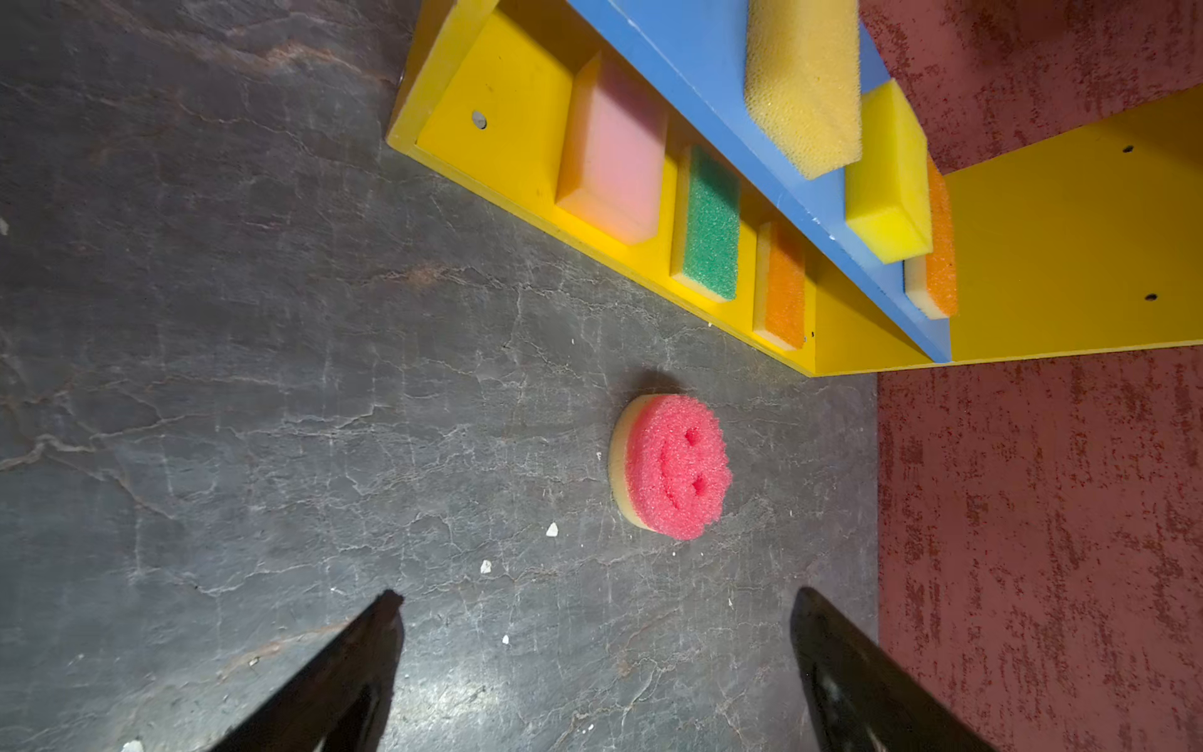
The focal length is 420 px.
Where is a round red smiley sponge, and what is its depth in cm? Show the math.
Location: (670, 474)
Edges: (649, 529), (691, 397)
Apparent size = sqrt((691 - 649)**2 + (529 - 397)**2) = 139 px
True size ~ 9.7 cm
Distance from the camera = focal length * true size / apparent size = 420 * 9.7 / 139 = 29.3 cm
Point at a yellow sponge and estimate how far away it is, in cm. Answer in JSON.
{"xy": [804, 35], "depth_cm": 18.8}
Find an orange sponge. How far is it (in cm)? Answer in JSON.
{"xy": [929, 272], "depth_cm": 33.2}
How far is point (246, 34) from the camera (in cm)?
19.8
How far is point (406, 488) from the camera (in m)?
0.226
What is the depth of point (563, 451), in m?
0.293
